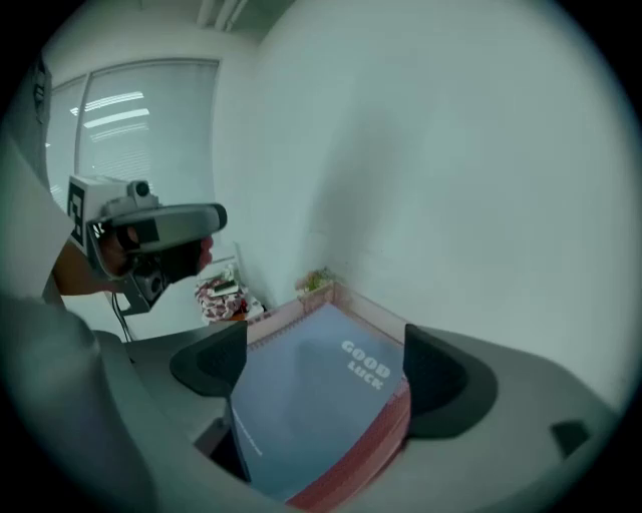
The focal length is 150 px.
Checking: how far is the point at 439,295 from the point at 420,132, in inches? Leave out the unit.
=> 14.3
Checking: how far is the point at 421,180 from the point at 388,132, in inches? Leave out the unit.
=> 5.4
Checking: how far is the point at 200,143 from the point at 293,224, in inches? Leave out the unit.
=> 36.9
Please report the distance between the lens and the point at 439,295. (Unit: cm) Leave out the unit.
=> 29.5
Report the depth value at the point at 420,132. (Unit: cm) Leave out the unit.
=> 23.2
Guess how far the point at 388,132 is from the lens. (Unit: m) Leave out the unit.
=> 0.276
